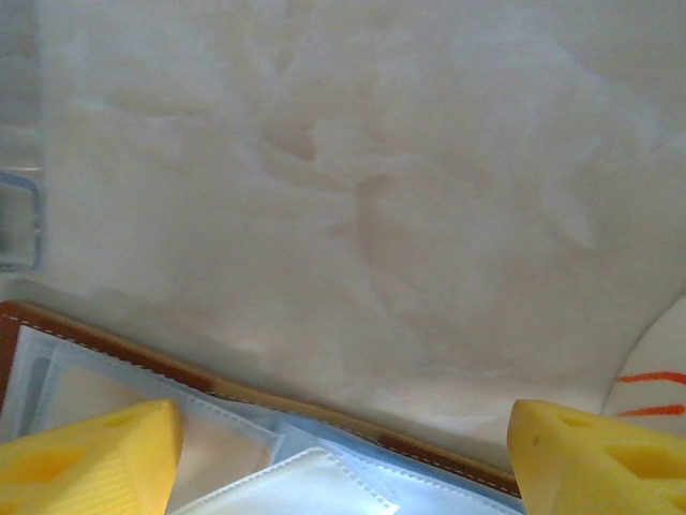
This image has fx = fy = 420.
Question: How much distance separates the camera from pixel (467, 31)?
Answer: around 9.4 cm

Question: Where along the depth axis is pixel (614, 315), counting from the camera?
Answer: around 10.4 cm

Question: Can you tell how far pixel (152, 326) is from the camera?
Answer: around 10.9 cm

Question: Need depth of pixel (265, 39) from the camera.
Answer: around 9.6 cm

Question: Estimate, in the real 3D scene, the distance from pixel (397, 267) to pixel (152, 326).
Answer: around 6.5 cm

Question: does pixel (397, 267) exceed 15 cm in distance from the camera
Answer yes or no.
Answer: no

